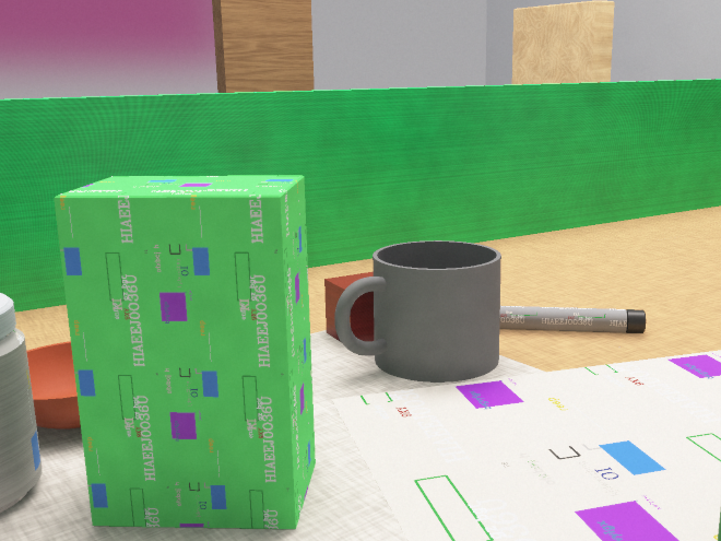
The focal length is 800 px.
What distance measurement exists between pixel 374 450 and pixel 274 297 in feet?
0.46

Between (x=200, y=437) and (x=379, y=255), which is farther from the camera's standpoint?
(x=379, y=255)

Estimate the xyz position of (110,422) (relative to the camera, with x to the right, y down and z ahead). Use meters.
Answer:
(-0.112, 0.068, 0.366)

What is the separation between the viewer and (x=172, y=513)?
0.38 meters

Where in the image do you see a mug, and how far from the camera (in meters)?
(429,310), 0.527 meters

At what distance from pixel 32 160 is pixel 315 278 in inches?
11.07

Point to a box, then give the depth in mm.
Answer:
(191, 348), 353 mm

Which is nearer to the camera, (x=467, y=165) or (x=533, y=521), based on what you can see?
(x=533, y=521)

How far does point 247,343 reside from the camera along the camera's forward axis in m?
0.35

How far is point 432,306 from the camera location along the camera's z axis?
526mm

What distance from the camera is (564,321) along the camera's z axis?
24.66 inches

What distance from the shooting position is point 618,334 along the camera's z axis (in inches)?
24.56

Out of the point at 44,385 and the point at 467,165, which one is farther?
the point at 467,165

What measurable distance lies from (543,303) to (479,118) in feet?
0.98

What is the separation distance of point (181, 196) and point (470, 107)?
63.2cm

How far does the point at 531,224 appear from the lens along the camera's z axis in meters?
1.00

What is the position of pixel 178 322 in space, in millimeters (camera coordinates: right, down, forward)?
(-79, 23, 351)

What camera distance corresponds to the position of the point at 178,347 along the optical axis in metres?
0.35

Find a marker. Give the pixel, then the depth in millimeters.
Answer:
[572,319], 625 millimeters

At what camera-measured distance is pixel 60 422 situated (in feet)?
1.53
